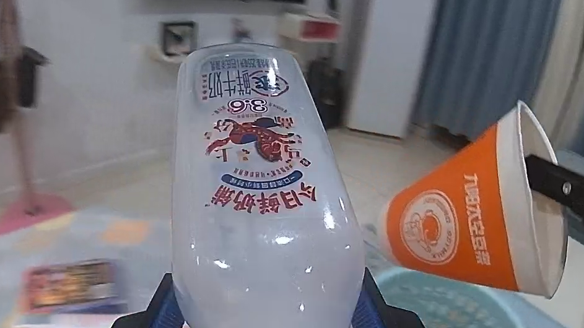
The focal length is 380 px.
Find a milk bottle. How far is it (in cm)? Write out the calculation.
Location: (262, 221)
Opposite edges: (172, 266), (362, 253)
Size in pixels = sqrt((362 - 172)^2 + (266 - 253)^2) = 190 px
Actual size ≈ 5.5 cm
Distance from the camera = focal length * actual size / size in pixels = 380 * 5.5 / 190 = 11.0 cm
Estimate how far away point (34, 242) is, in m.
0.331
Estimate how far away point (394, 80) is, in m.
2.497
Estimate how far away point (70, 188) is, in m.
1.684
